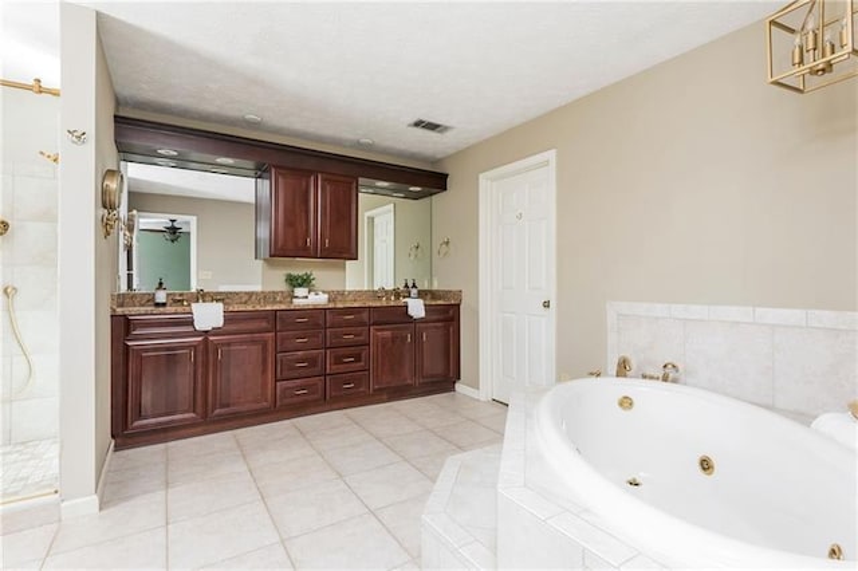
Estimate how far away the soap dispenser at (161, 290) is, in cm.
318.6
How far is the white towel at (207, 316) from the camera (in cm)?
300.6
